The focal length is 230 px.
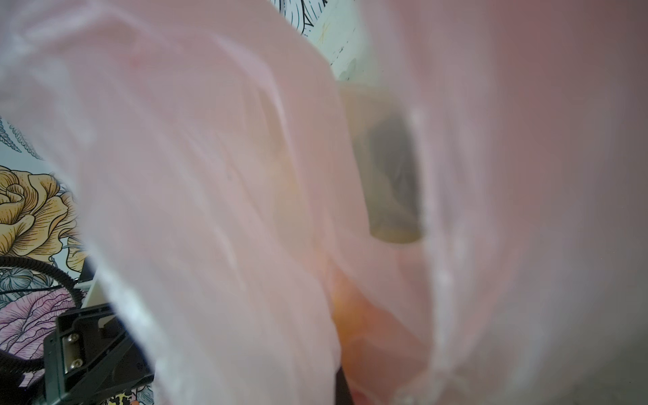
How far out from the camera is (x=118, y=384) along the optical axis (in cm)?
20.4

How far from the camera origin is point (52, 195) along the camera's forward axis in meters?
0.586

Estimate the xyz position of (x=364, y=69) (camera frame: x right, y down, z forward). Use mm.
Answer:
(40, -116, 194)

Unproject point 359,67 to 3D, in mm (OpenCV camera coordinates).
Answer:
(38, -124, 204)

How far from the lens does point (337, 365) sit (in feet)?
0.238

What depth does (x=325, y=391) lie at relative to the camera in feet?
0.212

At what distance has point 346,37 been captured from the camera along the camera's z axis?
25.3cm

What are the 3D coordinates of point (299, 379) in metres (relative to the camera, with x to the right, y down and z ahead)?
(-0.005, 0.046, 0.068)

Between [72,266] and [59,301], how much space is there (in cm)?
8.0

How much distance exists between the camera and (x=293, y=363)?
3.68 inches

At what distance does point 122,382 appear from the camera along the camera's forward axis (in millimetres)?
205

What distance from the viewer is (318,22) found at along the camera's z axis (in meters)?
0.354

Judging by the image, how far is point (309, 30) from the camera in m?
0.385
